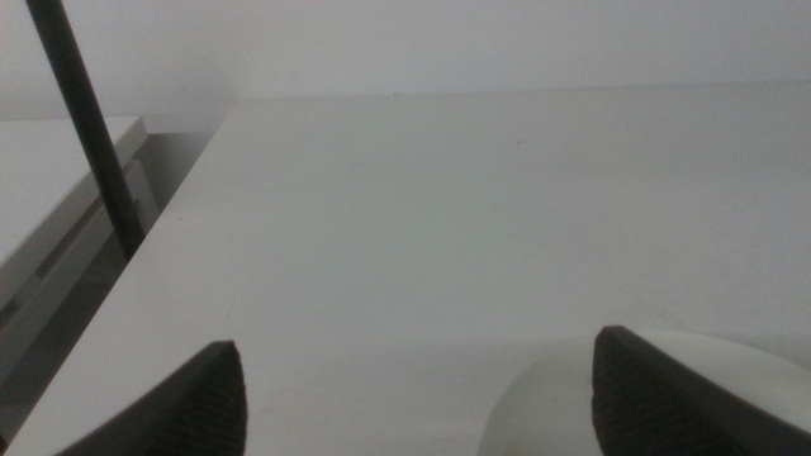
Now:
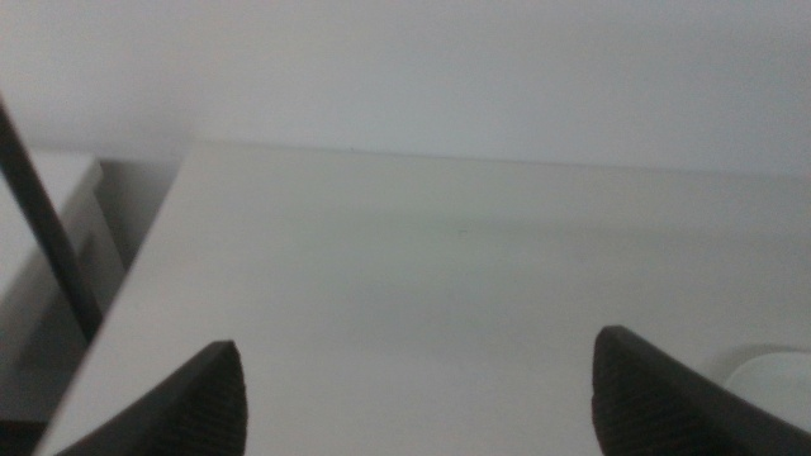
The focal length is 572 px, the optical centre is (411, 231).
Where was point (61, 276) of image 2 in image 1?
[104, 182]
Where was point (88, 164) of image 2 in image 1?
[136, 126]
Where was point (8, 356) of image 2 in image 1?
[53, 288]
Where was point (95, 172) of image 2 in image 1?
[143, 135]
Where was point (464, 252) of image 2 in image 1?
[523, 153]
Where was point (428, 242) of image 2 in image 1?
[484, 149]
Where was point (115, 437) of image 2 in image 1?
on the gripper
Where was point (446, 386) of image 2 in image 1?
[521, 252]
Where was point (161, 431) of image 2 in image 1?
on the gripper
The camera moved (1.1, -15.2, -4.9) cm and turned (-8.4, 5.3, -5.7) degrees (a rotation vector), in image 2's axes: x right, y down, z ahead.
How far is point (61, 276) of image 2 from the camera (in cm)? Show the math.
Match in image 1: (104, 182)
Lens distortion: small
Corrected for the turn = (104, 182) rotated by (8.4, -5.3, 5.7) degrees = (33, 54)
Disparity in y = 54 − 276 = -222 px
Pixels from centre = 54 − 231 = -177 px
Depth = (focal length × move down − pixels from centre × move ahead) ÷ disparity = (572 × (-15.2) − (-177) × (-4.9)) ÷ (-222) = (-8694.4 − 867.3) ÷ (-222) = -9561.7 ÷ (-222) = 43.1 cm
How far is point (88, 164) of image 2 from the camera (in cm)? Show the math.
Match in image 1: (136, 126)
Lens distortion: small
Corrected for the turn = (136, 126) rotated by (8.4, -5.3, 5.7) degrees = (71, -4)
Disparity in y = -4 − 164 = -168 px
Pixels from centre = -4 − 231 = -235 px
Depth = (focal length × move down − pixels from centre × move ahead) ÷ disparity = (572 × (-15.2) − (-235) × (-4.9)) ÷ (-168) = (-8694.4 − 1151.5) ÷ (-168) = -9845.9 ÷ (-168) = 58.6 cm
